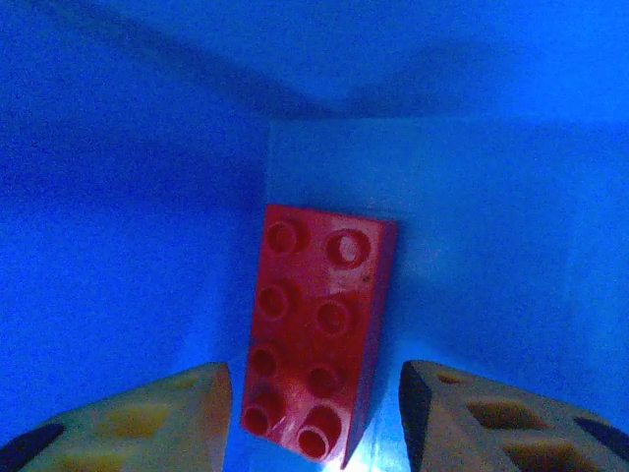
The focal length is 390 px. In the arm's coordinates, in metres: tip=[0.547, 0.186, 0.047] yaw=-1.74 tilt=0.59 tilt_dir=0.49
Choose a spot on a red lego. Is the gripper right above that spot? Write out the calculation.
Red lego: at (319, 329)
Where the gripper would land: (321, 378)
Gap right in the picture ≈ 0.000 m
Gap up in the picture ≈ 0.012 m
Picture right, in the arm's axes = (cos(yaw), sin(yaw)) = (cos(-1.74), sin(-1.74)) = (-0.168, -0.986)
Picture up, in the arm's axes = (-sin(yaw), cos(yaw)) = (0.986, -0.168)
Move = gap right × picture right + gap up × picture up = 0.000 × (-0.168, -0.986) + 0.012 × (0.986, -0.168) = (0.012, -0.002) m
New position = tip + move = (0.547, 0.186) + (0.012, -0.002) = (0.559, 0.184) m
Length of the move = √(0.012² + (-0.002)²) = 0.012 m
Lined up (within 0.02 m)? 0.012 < 0.02, so yes
